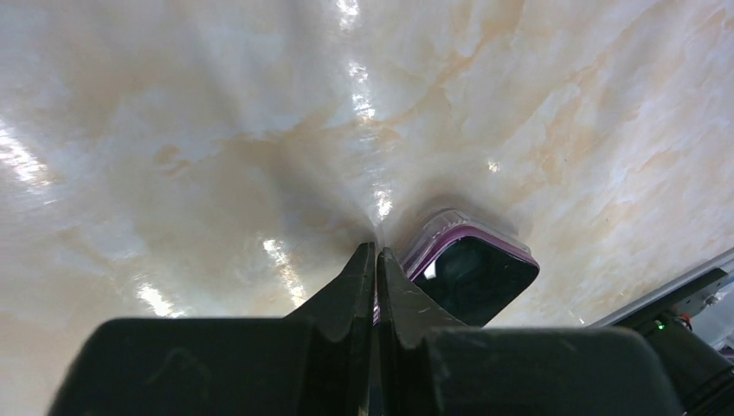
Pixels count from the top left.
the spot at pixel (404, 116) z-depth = 12.2 centimetres
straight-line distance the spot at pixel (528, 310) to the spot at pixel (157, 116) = 24.2 centimetres
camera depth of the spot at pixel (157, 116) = 9.3 centimetres
